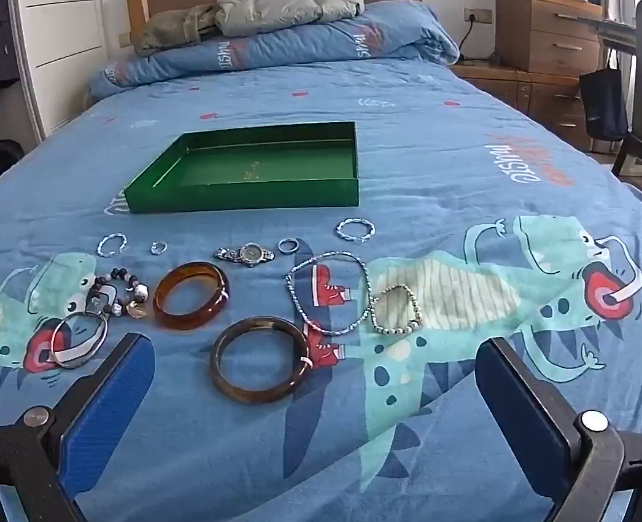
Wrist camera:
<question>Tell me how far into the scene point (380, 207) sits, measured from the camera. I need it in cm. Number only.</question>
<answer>42.3</answer>
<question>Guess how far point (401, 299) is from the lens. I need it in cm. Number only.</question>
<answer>31.2</answer>
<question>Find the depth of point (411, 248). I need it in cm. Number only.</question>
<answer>36.3</answer>
